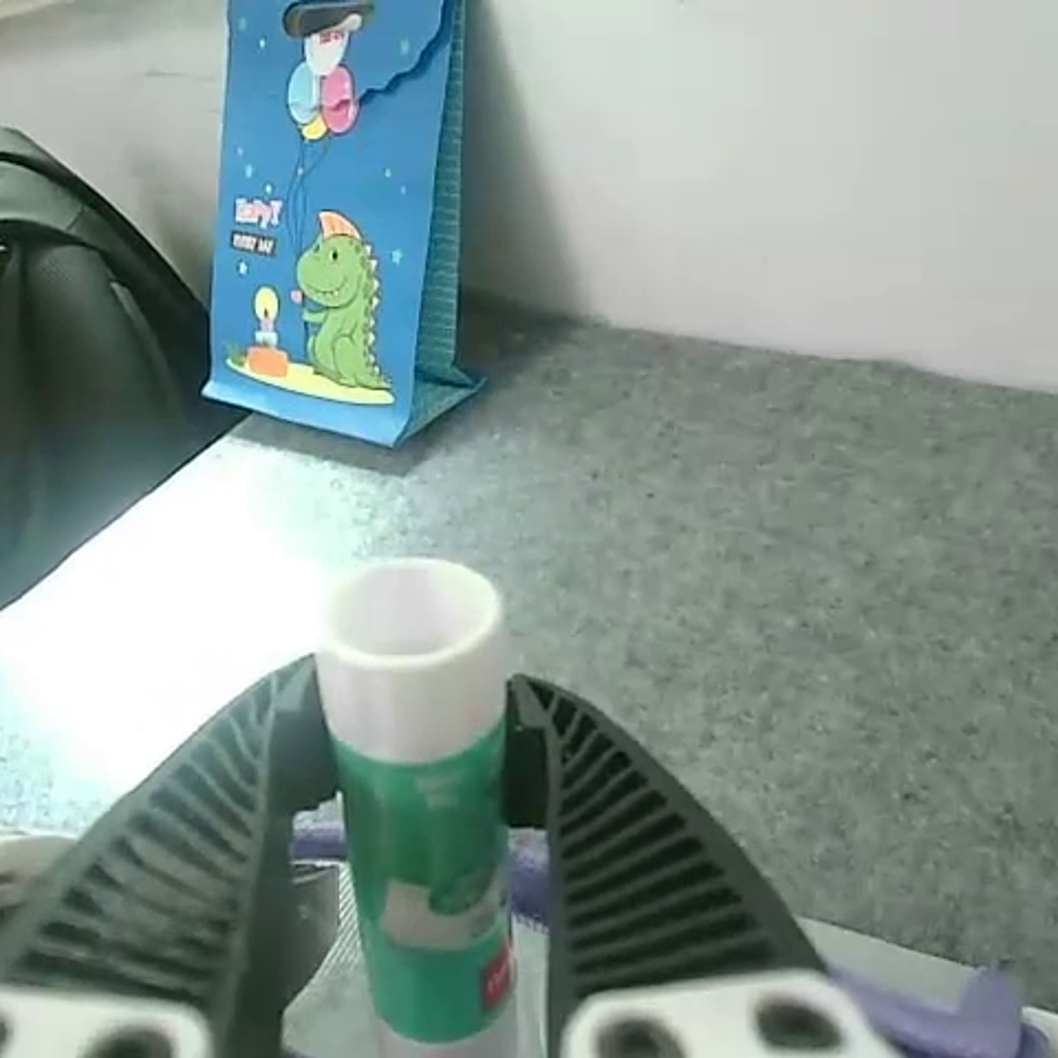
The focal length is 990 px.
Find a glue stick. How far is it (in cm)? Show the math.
Position in the image: (419, 924)
Edges: (344, 811), (501, 807)
Apparent size = √((501 − 344)² + (811 − 807)²) = 157 px
Real size ≈ 2.0 cm
Depth = focal length × real size / apparent size = 990 × 2.0 / 157 = 12.6 cm
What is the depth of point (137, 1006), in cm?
7.4
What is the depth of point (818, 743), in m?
0.356
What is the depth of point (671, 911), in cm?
8.8
